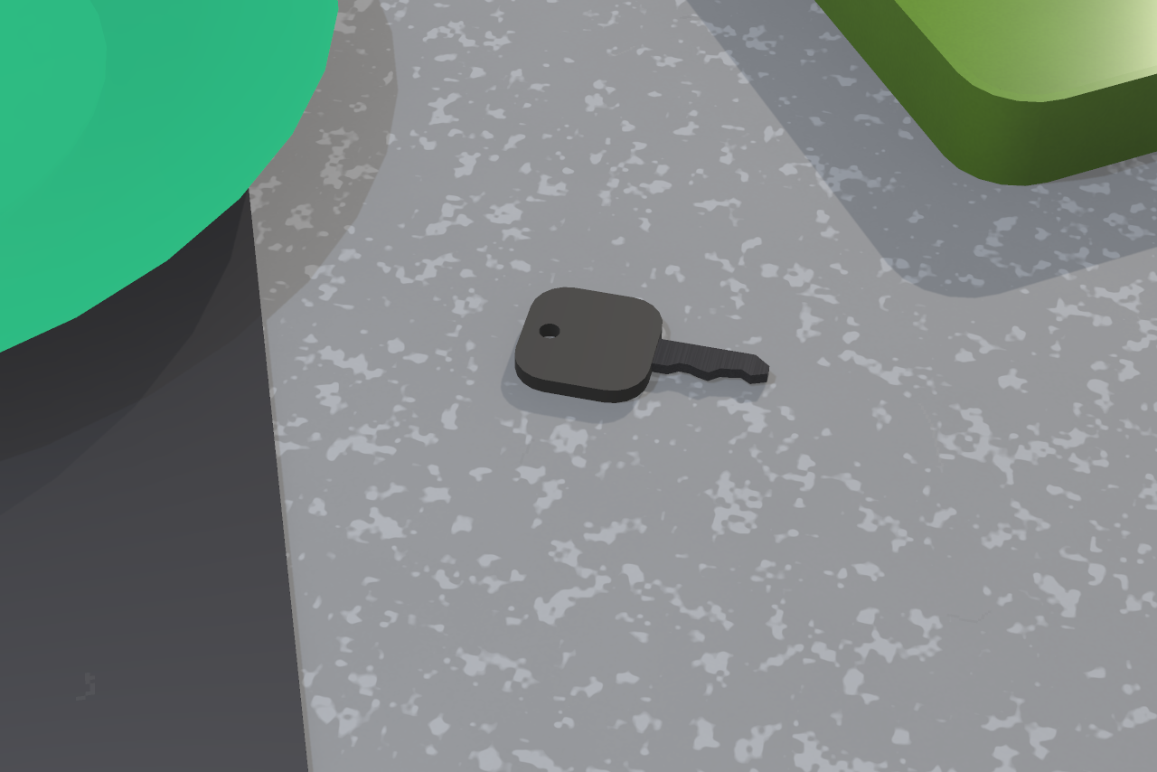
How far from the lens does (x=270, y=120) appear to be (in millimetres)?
429

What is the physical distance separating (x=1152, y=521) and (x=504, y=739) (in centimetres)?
12.2

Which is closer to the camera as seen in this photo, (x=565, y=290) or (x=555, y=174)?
(x=565, y=290)

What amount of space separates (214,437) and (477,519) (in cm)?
5.1

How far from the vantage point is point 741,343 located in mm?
418

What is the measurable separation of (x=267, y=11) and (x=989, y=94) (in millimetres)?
150

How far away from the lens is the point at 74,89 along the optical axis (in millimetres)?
462

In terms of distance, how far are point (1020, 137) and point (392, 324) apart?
13.2 centimetres

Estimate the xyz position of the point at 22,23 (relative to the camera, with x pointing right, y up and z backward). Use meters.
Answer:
(-0.121, 0.079, -0.478)

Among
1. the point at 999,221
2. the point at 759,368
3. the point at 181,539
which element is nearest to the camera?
the point at 181,539

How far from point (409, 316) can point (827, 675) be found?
4.44 inches

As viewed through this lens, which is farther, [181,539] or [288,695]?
[181,539]

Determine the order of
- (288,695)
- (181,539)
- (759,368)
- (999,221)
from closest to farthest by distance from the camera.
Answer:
1. (288,695)
2. (181,539)
3. (759,368)
4. (999,221)

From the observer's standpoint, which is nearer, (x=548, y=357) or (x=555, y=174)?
(x=548, y=357)

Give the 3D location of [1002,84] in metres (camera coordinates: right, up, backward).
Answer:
(0.091, 0.064, -0.469)

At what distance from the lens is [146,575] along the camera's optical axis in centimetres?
37.5

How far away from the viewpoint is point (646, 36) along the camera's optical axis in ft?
1.593

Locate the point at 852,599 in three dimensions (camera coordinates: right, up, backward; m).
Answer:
(0.047, -0.036, -0.374)

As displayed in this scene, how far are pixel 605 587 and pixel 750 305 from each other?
76 millimetres

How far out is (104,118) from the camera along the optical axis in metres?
0.453

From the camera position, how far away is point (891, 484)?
1.288ft

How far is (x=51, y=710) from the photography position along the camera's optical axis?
355 mm

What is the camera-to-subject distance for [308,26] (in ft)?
1.478
